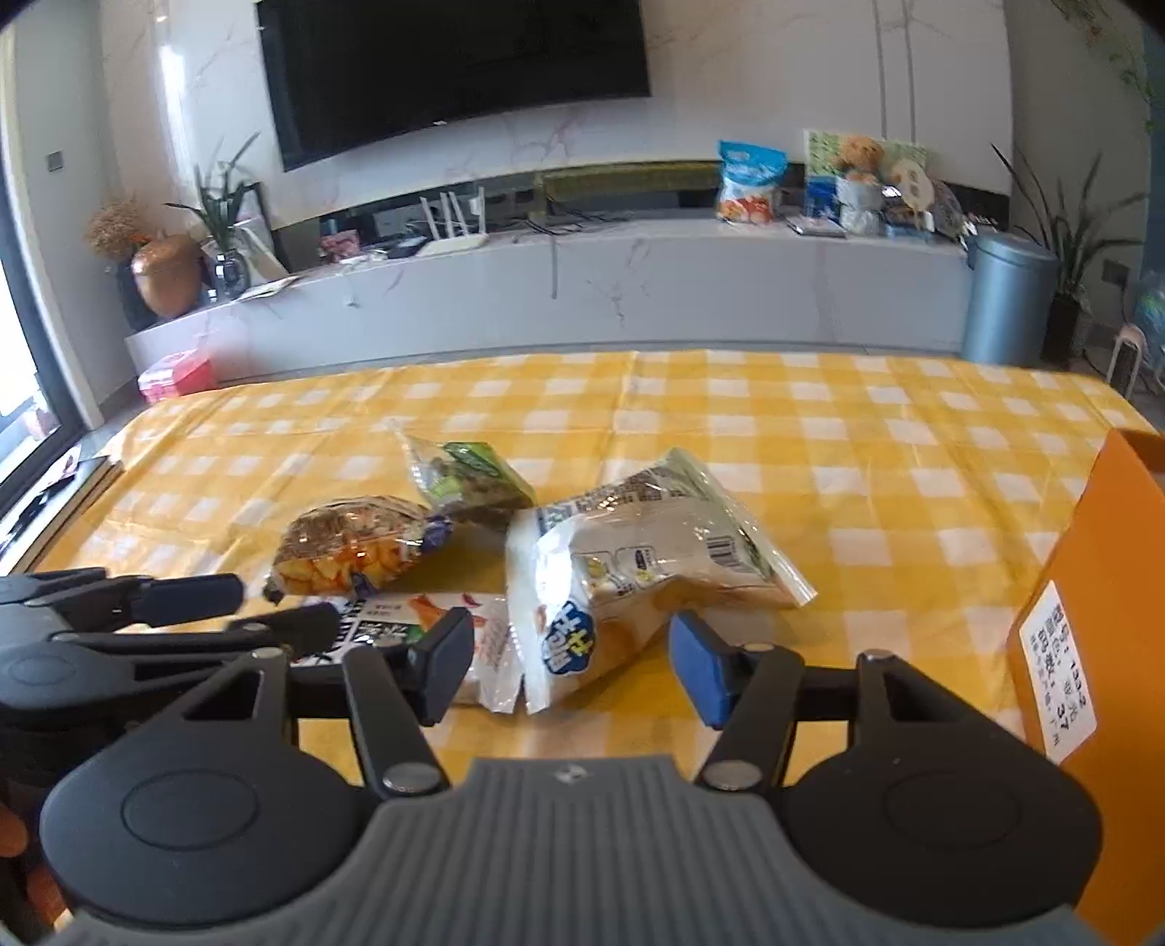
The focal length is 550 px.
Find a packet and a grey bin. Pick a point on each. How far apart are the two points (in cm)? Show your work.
Packet: at (601, 566), depth ~ 19.5 cm
Grey bin: at (1017, 273), depth ~ 92.3 cm
Difference in the image plane ~ 120.9 cm
Depth difference = 92.3 - 19.5 = 72.8 cm
Distance = sqrt(difference in the image plane**2 + depth difference**2) = sqrt(120.9**2 + 72.8**2) = 141.1 cm
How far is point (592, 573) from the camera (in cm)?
19.3
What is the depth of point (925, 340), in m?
1.263
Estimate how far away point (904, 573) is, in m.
0.227
